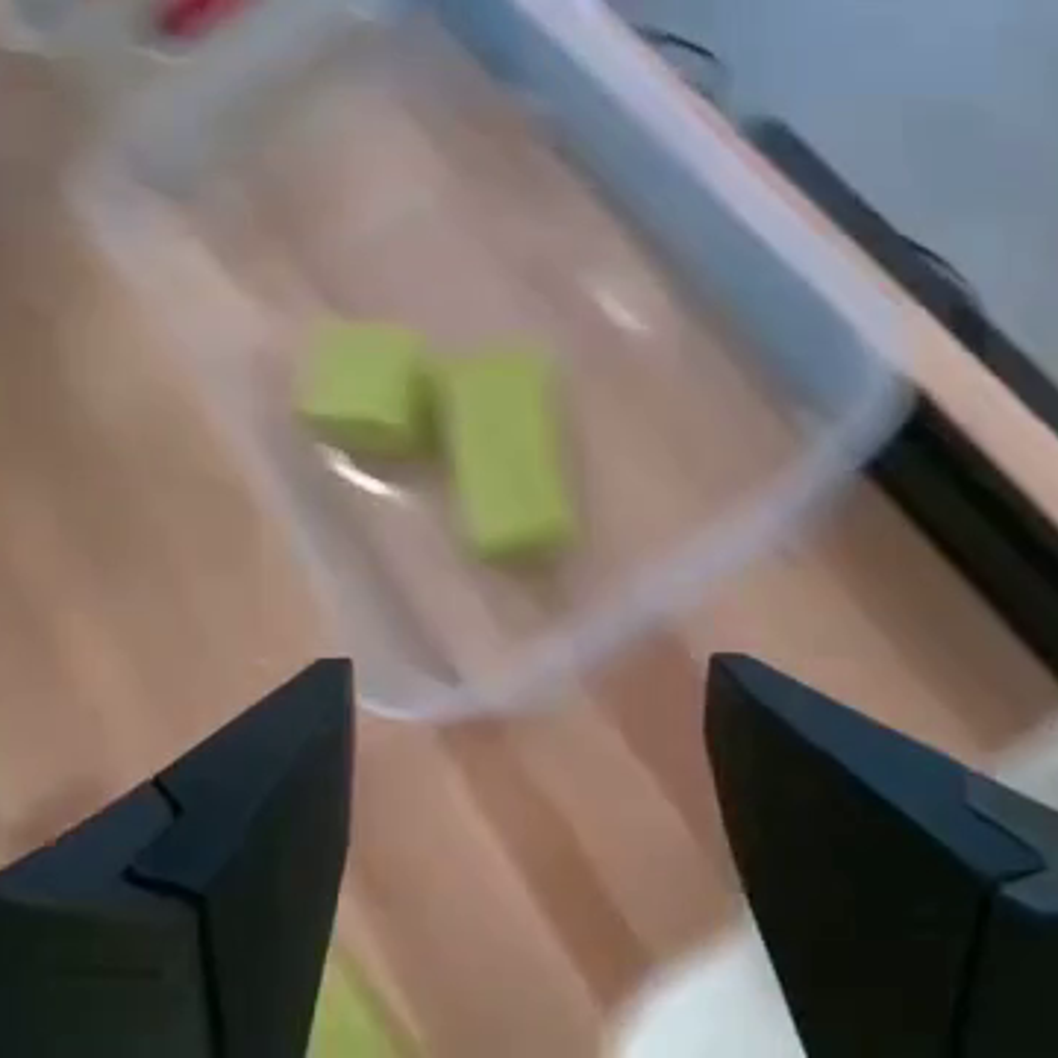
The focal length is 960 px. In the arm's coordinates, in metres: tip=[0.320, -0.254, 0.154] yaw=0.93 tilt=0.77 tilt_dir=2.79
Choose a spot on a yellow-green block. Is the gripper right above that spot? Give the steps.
Yellow-green block: pixel (501, 424)
Where the gripper would land: (649, 813)
Error right in the picture ≈ -0.034 m
Error up in the picture ≈ 0.108 m
Picture right, in the arm's axes = (cos(yaw), sin(yaw)) = (cos(0.93), sin(0.93)) = (0.598, 0.802)
Picture up, in the arm's axes = (-sin(yaw), cos(yaw)) = (-0.802, 0.598)
Move = error right * picture right + error up * picture up = -0.034 * (0.598, 0.802) + 0.108 * (-0.802, 0.598) = (-0.107, 0.037) m
New position = tip + move = (0.320, -0.254) + (-0.107, 0.037) = (0.213, -0.217) m
Distance to move = sqrt((-0.107)^2 + 0.037^2) = 0.113 m
Lined up (within 0.02 m)? 0.113 >= 0.02, so no
